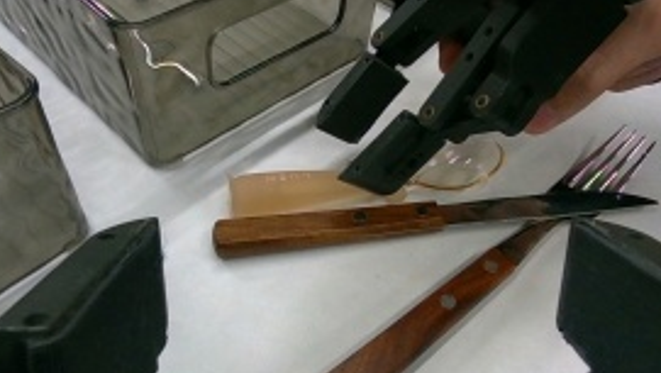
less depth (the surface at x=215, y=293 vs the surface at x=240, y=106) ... the surface at x=215, y=293
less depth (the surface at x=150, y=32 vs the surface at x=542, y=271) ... the surface at x=150, y=32
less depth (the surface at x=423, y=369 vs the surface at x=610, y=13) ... the surface at x=610, y=13
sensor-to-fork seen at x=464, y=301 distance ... 20 centimetres
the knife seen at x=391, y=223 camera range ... 23 centimetres
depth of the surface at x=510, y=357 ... 20 centimetres
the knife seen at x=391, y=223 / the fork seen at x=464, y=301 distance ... 4 centimetres
